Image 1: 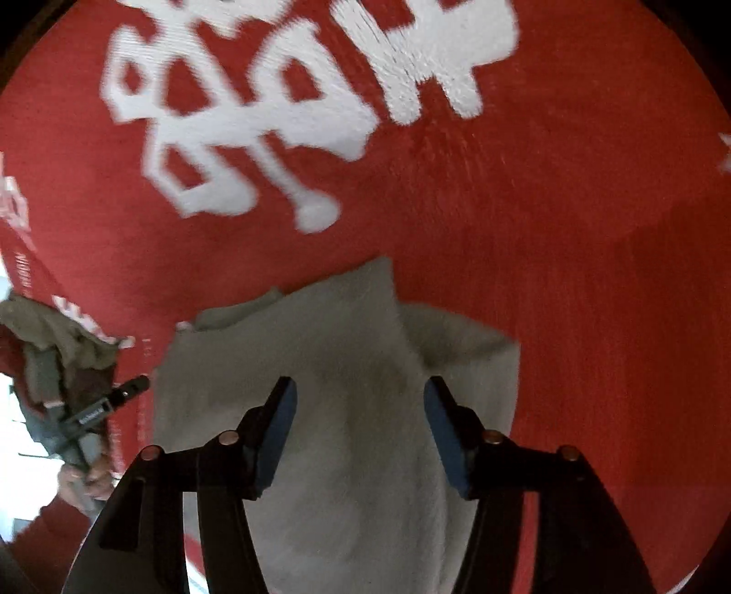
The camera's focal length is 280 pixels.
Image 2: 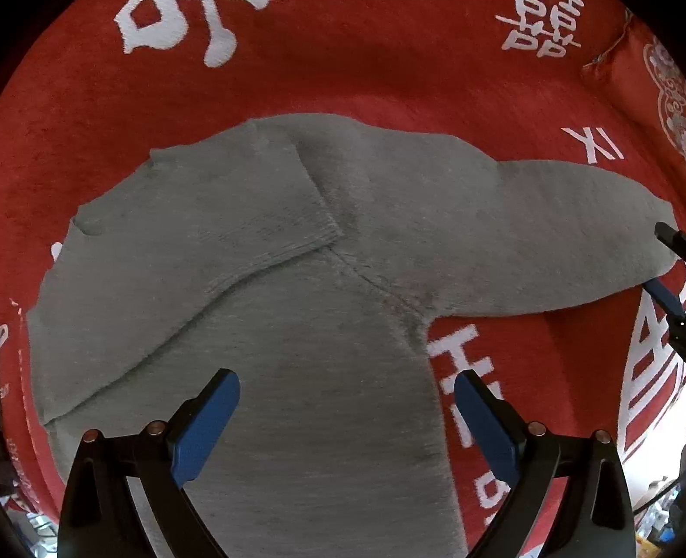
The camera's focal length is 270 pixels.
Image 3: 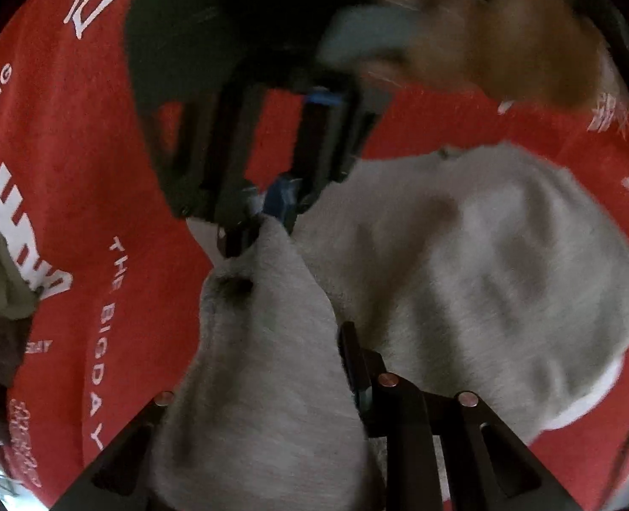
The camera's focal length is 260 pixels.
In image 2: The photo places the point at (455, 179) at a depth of 181 mm.
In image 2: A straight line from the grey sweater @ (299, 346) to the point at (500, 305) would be 131 mm long.
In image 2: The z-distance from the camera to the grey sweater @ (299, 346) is 150 mm.
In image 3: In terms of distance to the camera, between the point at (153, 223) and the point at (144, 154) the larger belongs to the point at (153, 223).
